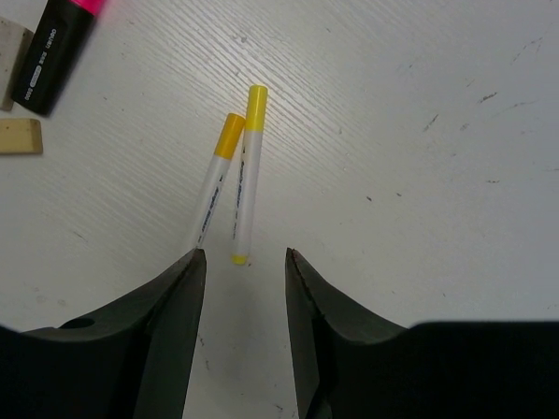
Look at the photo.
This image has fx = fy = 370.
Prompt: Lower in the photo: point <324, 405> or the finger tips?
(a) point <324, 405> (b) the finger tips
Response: a

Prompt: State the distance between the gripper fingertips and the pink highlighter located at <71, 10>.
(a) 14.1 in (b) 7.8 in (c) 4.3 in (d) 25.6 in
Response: b

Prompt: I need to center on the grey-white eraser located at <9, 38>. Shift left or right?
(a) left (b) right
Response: a

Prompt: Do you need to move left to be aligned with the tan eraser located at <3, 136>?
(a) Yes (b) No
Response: a

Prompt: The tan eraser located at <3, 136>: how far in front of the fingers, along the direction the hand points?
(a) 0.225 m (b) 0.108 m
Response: b

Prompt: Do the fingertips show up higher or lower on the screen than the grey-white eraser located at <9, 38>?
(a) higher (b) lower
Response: b

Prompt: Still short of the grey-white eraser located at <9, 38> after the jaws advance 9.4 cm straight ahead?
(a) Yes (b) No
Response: a

